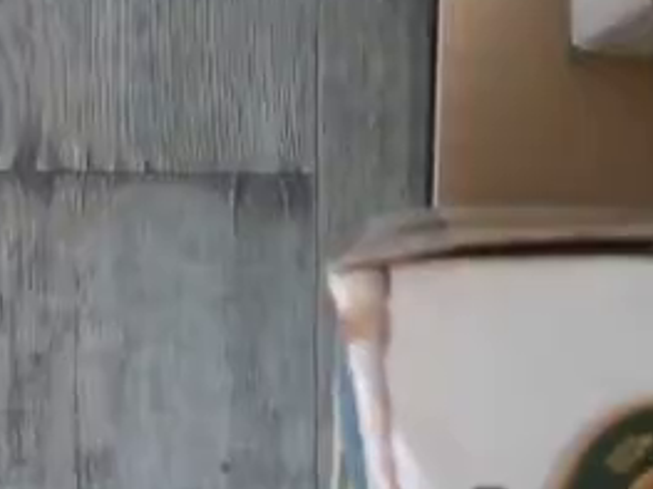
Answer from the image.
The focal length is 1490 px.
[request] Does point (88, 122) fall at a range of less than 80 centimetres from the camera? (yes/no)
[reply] yes
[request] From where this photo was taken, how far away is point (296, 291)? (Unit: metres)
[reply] 0.419
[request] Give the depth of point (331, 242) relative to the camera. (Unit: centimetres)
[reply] 41.9
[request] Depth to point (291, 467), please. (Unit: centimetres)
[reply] 41.9
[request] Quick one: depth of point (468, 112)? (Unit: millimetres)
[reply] 338
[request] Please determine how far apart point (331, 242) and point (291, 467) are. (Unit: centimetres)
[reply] 6.3
